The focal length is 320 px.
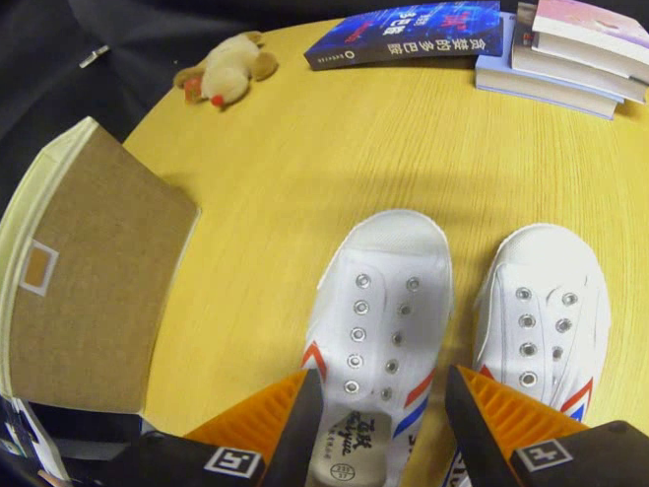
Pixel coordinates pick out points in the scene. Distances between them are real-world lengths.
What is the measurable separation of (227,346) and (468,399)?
0.21 metres

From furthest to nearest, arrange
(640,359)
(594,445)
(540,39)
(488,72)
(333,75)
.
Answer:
(333,75), (488,72), (540,39), (640,359), (594,445)

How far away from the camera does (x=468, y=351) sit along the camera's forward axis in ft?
0.61

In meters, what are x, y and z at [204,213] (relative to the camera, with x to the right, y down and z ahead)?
(-0.136, -0.038, 0.345)

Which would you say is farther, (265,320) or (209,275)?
(209,275)

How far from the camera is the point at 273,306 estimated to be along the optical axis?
260mm

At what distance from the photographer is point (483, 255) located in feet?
0.70

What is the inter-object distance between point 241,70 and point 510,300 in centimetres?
51.0

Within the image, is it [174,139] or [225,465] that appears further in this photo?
[174,139]

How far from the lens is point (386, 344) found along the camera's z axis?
16.5 centimetres

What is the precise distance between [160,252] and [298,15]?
0.71 metres

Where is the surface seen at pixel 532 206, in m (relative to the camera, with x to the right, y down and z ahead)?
(0.160, -0.034, 0.213)

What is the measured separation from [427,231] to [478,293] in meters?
0.06

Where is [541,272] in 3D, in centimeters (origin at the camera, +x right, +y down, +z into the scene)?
(12.2, 1.9, 15.3)

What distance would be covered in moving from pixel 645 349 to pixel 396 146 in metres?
0.29

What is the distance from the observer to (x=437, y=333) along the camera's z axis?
0.16m

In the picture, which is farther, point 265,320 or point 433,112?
point 433,112

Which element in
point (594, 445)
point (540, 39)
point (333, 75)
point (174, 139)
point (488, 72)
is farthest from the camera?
point (174, 139)

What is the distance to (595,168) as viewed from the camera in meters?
0.20

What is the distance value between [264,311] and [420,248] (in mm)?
145

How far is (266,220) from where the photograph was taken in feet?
1.00

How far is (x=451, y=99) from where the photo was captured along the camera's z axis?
29.8 centimetres

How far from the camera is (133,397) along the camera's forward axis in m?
0.26
